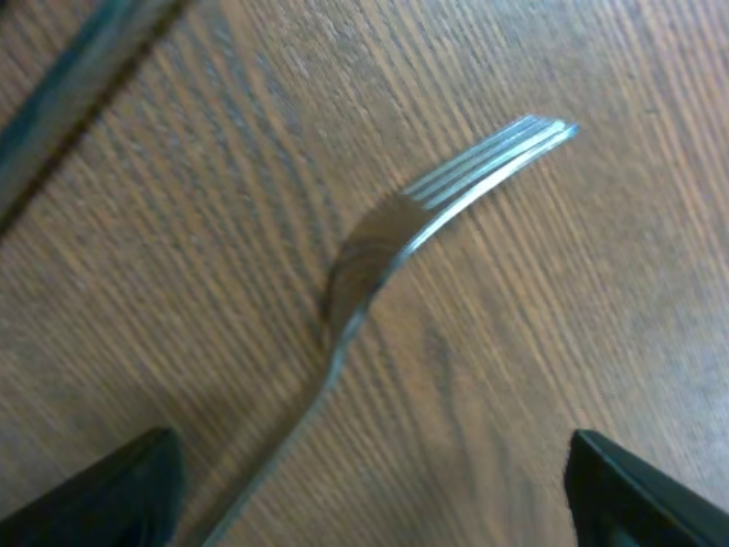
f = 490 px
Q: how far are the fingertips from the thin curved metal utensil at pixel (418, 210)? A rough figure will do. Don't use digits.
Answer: Fifty-five millimetres
